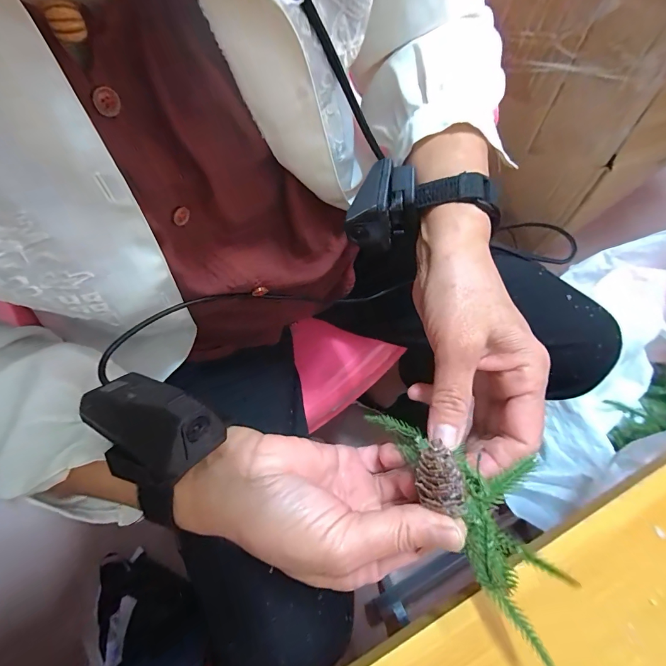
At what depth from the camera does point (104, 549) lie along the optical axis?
2.121ft

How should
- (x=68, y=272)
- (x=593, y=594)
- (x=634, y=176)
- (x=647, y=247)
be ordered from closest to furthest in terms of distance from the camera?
(x=68, y=272) < (x=593, y=594) < (x=647, y=247) < (x=634, y=176)

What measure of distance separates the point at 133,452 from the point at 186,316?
13.1 centimetres

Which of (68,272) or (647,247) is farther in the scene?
(647,247)

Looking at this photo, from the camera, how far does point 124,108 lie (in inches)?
7.13

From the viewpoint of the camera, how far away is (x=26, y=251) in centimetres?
17.2

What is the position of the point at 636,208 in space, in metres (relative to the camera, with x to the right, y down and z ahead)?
(0.779, -0.321, 0.910)

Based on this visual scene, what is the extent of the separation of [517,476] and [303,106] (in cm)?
22.6

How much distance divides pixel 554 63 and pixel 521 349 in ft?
1.63

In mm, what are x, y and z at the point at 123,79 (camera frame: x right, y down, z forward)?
(-102, -123, 173)

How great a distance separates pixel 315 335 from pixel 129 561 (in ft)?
1.88

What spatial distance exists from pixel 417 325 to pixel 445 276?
9.71 inches

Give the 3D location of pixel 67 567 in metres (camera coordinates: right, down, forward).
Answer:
(-0.531, 0.468, 0.707)

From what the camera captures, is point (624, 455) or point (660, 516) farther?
point (624, 455)

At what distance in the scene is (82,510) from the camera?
22.8 cm

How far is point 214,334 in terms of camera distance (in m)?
0.31

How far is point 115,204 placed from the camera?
0.19 m

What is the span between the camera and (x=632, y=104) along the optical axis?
0.50 m

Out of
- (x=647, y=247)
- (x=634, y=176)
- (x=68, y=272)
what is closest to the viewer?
(x=68, y=272)

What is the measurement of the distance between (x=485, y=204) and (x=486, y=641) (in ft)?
0.86

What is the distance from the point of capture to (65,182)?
164mm

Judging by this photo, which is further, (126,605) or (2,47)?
(126,605)

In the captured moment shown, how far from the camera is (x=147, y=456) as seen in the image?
0.16 metres
